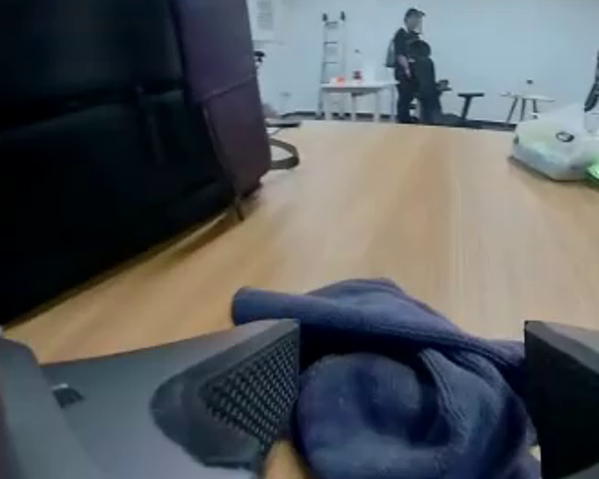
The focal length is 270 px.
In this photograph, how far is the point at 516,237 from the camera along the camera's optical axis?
21.5cm

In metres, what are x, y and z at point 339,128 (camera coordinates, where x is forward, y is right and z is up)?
(0.699, 0.095, 0.294)

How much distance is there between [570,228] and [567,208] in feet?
0.171

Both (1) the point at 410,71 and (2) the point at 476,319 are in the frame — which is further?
(1) the point at 410,71

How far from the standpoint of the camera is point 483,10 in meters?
2.452

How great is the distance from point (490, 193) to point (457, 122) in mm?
2027

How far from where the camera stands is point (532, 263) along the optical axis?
0.601ft

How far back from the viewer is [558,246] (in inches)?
7.39

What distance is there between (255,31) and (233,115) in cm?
490.5

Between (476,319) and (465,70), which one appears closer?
(476,319)

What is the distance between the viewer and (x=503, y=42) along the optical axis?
252.4cm

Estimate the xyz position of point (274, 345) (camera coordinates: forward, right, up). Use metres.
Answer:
(0.090, -0.009, -0.033)

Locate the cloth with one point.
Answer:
[401, 419]

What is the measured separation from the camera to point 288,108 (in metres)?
5.158

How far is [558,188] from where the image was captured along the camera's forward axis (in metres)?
0.266

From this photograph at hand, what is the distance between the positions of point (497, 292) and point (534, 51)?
4.545 metres

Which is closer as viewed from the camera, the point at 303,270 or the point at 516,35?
the point at 303,270

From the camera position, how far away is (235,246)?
0.938ft
